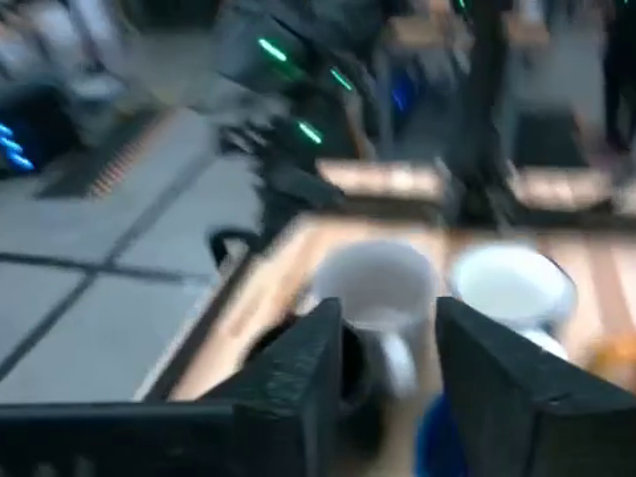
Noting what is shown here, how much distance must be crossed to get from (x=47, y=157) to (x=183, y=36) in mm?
3122

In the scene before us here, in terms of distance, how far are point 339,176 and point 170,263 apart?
5.276ft

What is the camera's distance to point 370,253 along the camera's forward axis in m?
0.397

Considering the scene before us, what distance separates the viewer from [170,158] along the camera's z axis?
3.393m

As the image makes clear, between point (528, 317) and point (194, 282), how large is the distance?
2036 mm

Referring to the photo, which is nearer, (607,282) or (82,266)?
(607,282)

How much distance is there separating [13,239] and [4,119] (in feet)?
3.799

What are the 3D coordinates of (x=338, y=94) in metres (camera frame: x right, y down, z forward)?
(0.020, -0.140, 0.418)

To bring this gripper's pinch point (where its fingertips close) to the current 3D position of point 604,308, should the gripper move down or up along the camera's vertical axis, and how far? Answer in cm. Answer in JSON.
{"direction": "down", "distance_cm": 7.9}

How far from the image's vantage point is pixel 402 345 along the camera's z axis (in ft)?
1.051

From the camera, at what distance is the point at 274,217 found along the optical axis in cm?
44.0

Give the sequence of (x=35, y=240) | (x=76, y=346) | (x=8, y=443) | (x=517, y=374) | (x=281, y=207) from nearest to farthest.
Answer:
1. (x=8, y=443)
2. (x=517, y=374)
3. (x=281, y=207)
4. (x=76, y=346)
5. (x=35, y=240)

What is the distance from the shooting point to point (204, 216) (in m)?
2.650

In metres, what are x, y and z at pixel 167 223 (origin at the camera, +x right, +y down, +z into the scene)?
(-0.905, -0.091, 2.662)

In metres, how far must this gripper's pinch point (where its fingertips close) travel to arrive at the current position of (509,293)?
0.235

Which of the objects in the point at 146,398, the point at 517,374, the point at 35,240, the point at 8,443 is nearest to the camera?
the point at 8,443

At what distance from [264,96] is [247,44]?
0.045 meters

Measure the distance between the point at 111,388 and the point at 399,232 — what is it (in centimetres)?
146.1

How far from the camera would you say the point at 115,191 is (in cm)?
310.1

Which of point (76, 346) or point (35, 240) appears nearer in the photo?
point (76, 346)

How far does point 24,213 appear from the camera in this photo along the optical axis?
3022mm

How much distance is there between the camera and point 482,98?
1.983ft

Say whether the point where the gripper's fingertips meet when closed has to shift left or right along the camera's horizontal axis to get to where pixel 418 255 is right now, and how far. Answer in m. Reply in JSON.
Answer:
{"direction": "right", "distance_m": 0.070}

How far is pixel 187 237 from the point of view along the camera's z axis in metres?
2.494

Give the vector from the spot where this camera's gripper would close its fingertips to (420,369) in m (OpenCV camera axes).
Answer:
(0.079, 0.103, 0.289)

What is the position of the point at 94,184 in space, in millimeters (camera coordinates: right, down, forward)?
(-1615, -389, 3222)
